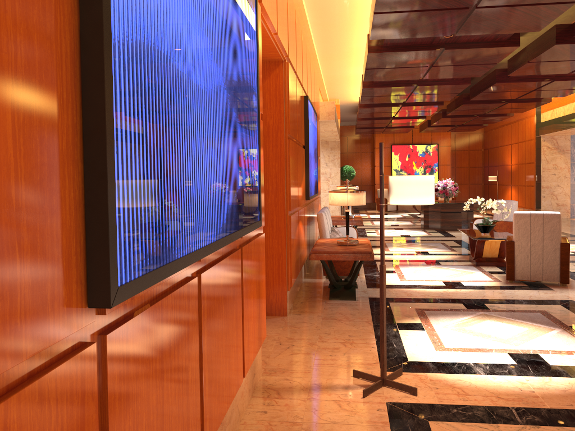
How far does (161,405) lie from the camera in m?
1.59

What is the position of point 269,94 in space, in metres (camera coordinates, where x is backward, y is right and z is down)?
(-5.11, -0.19, -1.04)

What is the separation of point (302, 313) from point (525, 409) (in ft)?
8.50

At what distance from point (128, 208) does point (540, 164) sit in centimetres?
1769

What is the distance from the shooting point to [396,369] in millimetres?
3684

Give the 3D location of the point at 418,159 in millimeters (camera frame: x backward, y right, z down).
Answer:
(-21491, 5663, -1578)

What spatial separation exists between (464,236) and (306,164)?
646 cm

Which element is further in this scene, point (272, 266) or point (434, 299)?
point (434, 299)

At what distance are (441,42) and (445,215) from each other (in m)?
6.76

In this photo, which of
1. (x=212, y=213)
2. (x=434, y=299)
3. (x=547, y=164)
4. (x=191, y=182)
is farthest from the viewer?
(x=547, y=164)

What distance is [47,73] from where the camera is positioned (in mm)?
1004

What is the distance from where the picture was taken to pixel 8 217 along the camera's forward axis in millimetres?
884

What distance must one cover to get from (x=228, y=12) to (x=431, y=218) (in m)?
12.0

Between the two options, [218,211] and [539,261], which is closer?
[218,211]

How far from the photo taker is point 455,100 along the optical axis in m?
13.7

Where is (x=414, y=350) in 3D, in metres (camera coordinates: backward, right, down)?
(-4.09, 1.04, 1.27)

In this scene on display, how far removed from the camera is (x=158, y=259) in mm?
1437

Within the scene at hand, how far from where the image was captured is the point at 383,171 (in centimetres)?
334

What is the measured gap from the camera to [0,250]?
86cm

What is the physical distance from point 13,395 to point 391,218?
17.1 m

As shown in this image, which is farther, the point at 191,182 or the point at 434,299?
the point at 434,299

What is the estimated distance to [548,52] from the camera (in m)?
7.52

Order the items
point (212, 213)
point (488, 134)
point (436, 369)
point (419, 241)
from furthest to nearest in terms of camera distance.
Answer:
1. point (488, 134)
2. point (419, 241)
3. point (436, 369)
4. point (212, 213)
